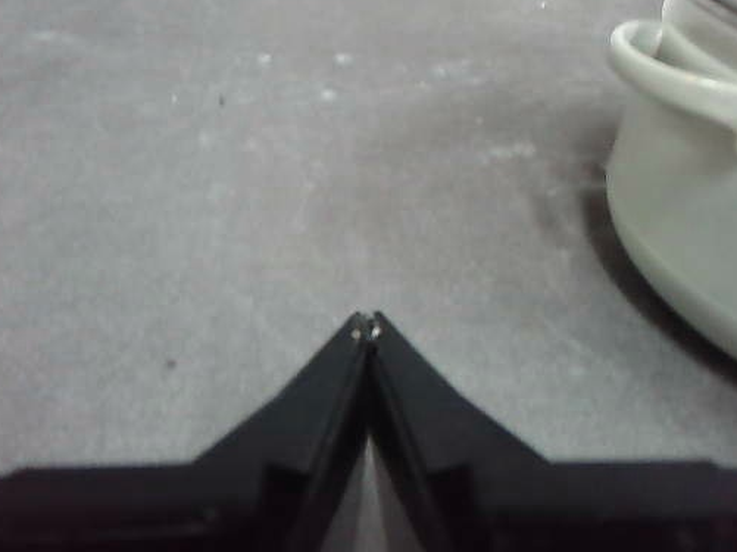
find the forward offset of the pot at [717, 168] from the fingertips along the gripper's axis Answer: I'd say 11.8 centimeters.
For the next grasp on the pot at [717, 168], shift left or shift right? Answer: It's right for the pot at [717, 168].
